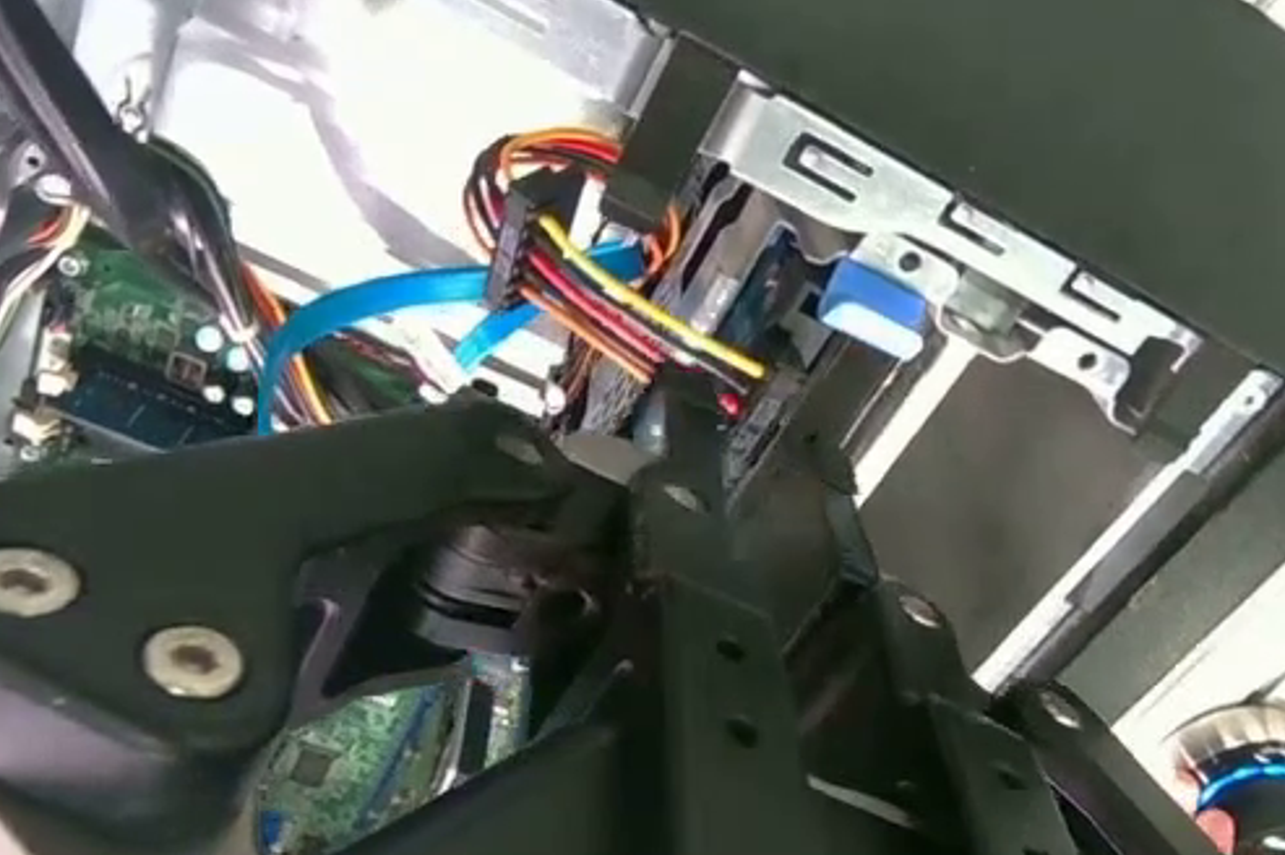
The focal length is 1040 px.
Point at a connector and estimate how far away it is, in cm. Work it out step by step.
Location: (551, 191)
Edge pixels: (507, 305), (552, 169)
Span in pixels = sqrt((552 - 507)^2 + (305 - 169)^2) = 143 px
Actual span: about 2.4 cm
Depth = focal length * actual span / span in pixels = 1040 * 2.4 / 143 = 17.5 cm
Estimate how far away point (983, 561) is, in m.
0.236
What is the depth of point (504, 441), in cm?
11.2
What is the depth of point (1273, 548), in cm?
17.1
